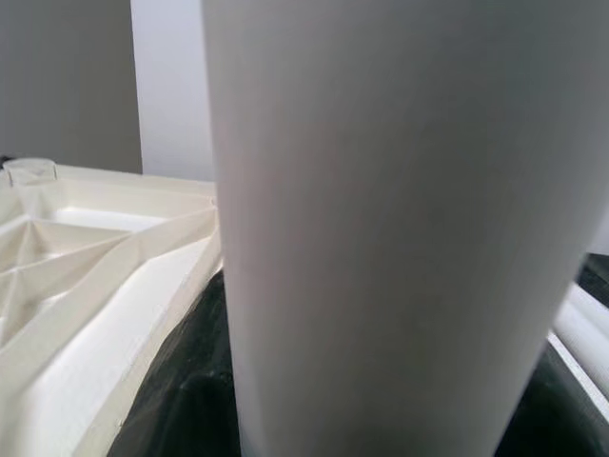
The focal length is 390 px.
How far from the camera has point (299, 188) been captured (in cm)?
4.6

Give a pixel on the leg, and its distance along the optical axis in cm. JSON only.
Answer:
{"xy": [400, 238], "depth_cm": 4.6}

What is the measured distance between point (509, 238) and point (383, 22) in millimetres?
29

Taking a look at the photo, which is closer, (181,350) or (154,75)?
(181,350)

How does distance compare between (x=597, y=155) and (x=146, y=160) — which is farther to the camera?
(x=146, y=160)

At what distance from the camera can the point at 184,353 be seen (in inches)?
2.40

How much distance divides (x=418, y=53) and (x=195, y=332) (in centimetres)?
5.3

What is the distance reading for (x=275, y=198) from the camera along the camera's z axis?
0.048 metres

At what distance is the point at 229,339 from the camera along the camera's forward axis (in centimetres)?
6.2

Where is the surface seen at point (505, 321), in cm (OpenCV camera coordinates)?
(2.8, 1.4, 5.3)

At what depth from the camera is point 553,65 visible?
40 mm

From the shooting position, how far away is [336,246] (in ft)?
0.156

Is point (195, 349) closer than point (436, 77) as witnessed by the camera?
No

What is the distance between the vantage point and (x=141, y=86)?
53.9 centimetres

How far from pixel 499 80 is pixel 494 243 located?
19 millimetres

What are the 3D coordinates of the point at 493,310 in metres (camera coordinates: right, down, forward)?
(0.026, 0.012, 0.052)

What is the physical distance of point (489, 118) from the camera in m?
0.041
